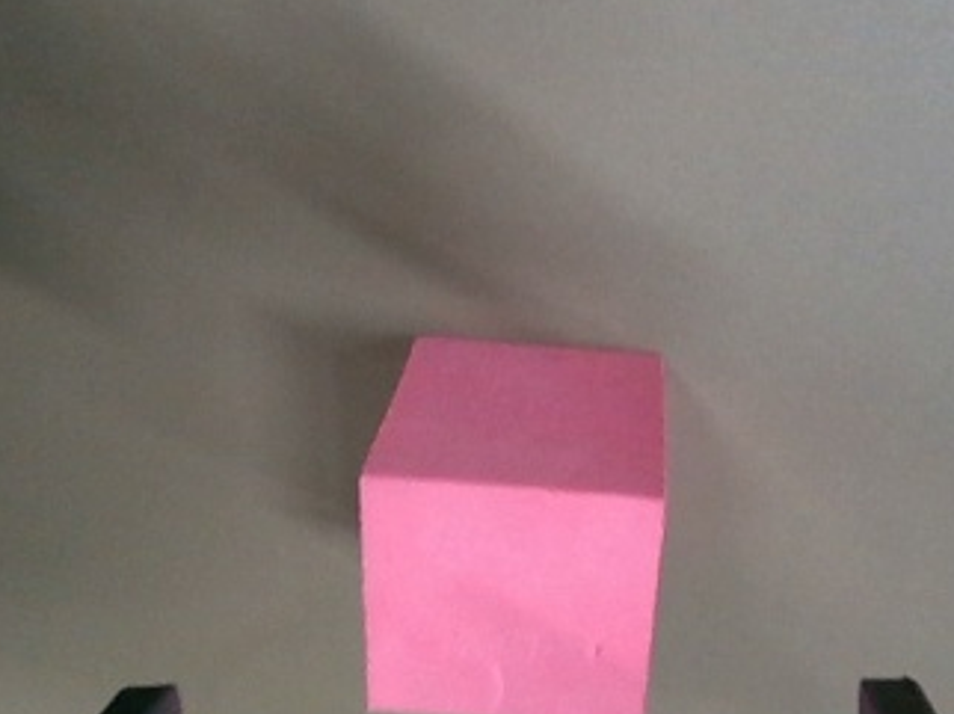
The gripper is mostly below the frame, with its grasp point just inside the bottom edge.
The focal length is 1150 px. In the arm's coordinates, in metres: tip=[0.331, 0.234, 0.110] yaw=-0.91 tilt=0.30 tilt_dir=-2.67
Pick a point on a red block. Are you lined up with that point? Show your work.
Red block: at (516, 567)
Where the gripper would land: (559, 444)
Error right in the picture ≈ -0.008 m
Error up in the picture ≈ -0.020 m
Picture right, in the arm's axes = (cos(yaw), sin(yaw)) = (cos(-0.91), sin(-0.91)) = (0.614, -0.790)
Picture up, in the arm's axes = (-sin(yaw), cos(yaw)) = (0.790, 0.614)
Move = error right × picture right + error up × picture up = -0.008 × (0.614, -0.790) + (-0.020) × (0.790, 0.614) = (-0.021, -0.006) m
New position = tip + move = (0.331, 0.234) + (-0.021, -0.006) = (0.310, 0.228) m
Distance to move = √((-0.021)² + (-0.006)²) = 0.022 m
Lined up (within 0.02 m)? 0.022 ≥ 0.02, so no
